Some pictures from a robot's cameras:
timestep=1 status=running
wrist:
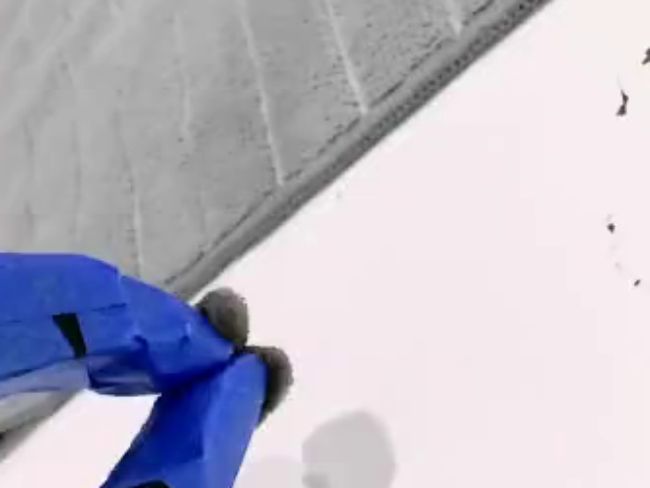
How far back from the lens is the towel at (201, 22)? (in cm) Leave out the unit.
23

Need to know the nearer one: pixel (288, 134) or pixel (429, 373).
pixel (429, 373)

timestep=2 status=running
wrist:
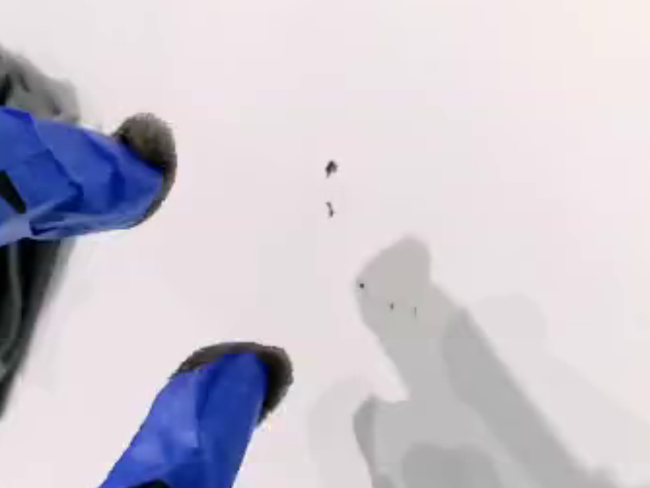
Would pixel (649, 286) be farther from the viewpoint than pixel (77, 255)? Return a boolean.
false

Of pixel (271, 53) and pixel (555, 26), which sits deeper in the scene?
pixel (271, 53)

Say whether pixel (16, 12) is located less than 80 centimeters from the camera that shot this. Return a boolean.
true

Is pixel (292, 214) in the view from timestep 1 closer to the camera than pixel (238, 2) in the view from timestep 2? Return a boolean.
true

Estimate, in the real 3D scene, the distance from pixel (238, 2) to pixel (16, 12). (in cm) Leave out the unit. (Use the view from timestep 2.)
23

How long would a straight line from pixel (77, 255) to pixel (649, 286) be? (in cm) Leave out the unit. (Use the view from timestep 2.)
21

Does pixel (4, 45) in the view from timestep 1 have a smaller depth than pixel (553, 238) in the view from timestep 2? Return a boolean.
false

